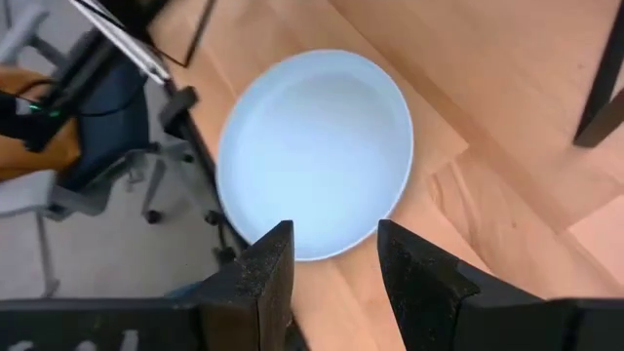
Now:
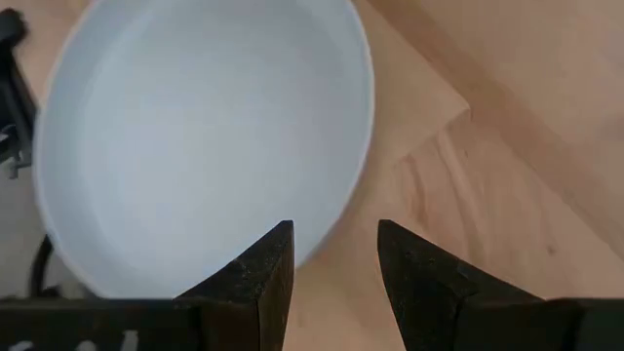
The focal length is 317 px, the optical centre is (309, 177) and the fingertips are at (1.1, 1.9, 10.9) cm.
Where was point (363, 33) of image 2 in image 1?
[404, 102]
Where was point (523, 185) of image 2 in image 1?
[500, 191]
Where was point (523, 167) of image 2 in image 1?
[500, 181]
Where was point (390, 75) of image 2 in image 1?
[422, 127]
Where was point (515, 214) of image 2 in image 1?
[495, 208]
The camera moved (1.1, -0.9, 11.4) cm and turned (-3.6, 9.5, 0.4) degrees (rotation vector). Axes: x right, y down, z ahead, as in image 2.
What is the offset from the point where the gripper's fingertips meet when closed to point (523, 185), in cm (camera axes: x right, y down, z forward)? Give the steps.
Same point in image 1: (500, 191)
Lens distortion: small
With the camera's turn undone = (500, 191) rotated by (3.6, -9.5, -0.4) degrees = (434, 170)
Shift in x = 434 - 523 = -89 px
Pixels from centre = 434 - 309 = 125 px
Depth = (focal length × move right - pixels from centre × move ahead) / shift = (317 × 1.1 - 125 × 11.4) / (-89) = (348.7 - 1425) / (-89) = -1076.3 / (-89) = 12.1 cm
Right of the camera = (x - centre x) × depth / focal length = (523 - 309) × 12.1 / 317 = 8.2 cm
Down from the camera = (y - centre y) × depth / focal length = (185 - 177) × 12.1 / 317 = 0.3 cm
From the fingertips = (right, down, depth) - fingertips = (8.2, 0.3, 12.1) - (1.1, 1.9, 10.9) = (7.1, -1.6, 1.2) cm
Between the fingers? no
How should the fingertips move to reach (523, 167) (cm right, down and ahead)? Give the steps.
Same point in image 1: (500, 181)
Lens distortion: small
With the camera's turn undone = (500, 181) rotated by (3.6, -9.5, -0.4) degrees = (434, 160)
Shift in x = 434 - 523 = -89 px
Pixels from centre = 434 - 309 = 125 px
Depth = (focal length × move right - pixels from centre × move ahead) / shift = (317 × 1.1 - 125 × 11.4) / (-89) = (348.7 - 1425) / (-89) = -1076.3 / (-89) = 12.1 cm
Right of the camera = (x - centre x) × depth / focal length = (523 - 309) × 12.1 / 317 = 8.2 cm
Down from the camera = (y - centre y) × depth / focal length = (167 - 177) × 12.1 / 317 = -0.4 cm
From the fingertips = (right, down, depth) - fingertips = (8.2, -0.4, 12.1) - (1.1, 1.9, 10.9) = (7.1, -2.3, 1.2) cm
Between the fingers? no
